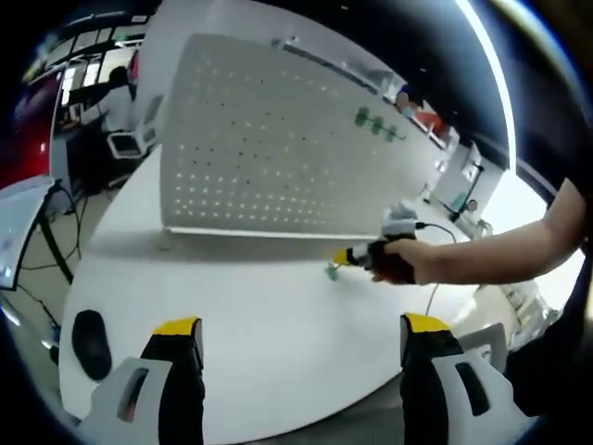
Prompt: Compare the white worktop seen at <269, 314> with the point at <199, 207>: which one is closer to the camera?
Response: the white worktop seen at <269, 314>

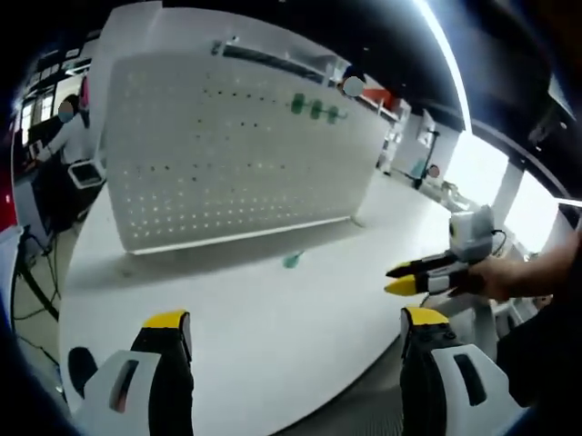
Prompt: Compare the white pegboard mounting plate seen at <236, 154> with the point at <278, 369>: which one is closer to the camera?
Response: the point at <278, 369>

